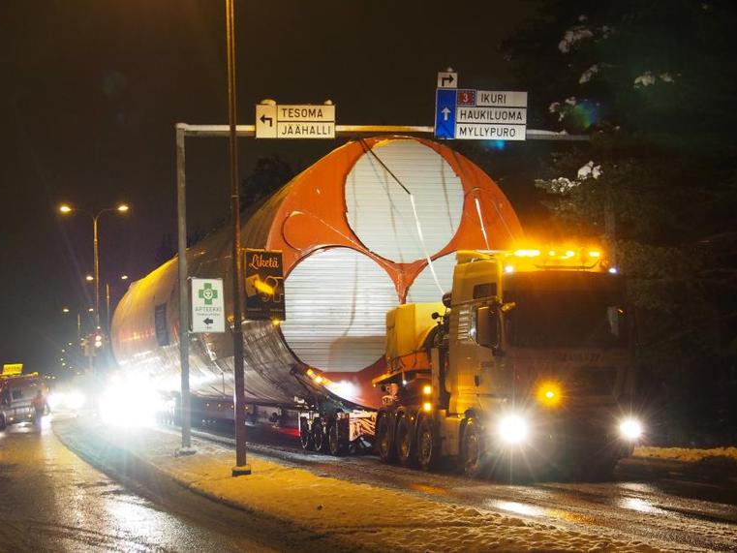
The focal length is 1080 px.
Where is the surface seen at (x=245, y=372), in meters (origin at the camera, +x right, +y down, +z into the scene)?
(-2.53, 1.97, 22.21)

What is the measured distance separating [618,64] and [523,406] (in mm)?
11691

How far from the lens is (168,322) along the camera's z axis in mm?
27504

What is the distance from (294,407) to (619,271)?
844 centimetres

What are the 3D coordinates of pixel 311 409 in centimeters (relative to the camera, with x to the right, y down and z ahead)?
(-113, 262, 2135)

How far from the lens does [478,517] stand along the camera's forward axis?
35.1ft

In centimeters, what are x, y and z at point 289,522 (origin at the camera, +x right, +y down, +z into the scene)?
(-83, 257, 1129)

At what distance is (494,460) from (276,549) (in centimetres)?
652

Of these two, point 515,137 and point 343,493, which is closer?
point 343,493

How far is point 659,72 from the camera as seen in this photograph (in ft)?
76.1

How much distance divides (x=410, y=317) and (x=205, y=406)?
11904mm

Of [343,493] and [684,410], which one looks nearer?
[343,493]

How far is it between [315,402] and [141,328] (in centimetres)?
1248

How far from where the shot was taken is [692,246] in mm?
25058

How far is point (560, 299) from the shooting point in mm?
15442

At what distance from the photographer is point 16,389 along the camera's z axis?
4334 centimetres

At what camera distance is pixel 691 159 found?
942 inches

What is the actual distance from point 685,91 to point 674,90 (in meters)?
0.30

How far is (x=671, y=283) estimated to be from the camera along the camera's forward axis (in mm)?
24589

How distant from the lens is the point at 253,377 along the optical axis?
2190 centimetres

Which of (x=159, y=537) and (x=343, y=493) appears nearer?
(x=159, y=537)

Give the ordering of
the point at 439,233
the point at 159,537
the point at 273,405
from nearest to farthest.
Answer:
the point at 159,537, the point at 439,233, the point at 273,405

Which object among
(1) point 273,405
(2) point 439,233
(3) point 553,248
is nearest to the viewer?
(3) point 553,248
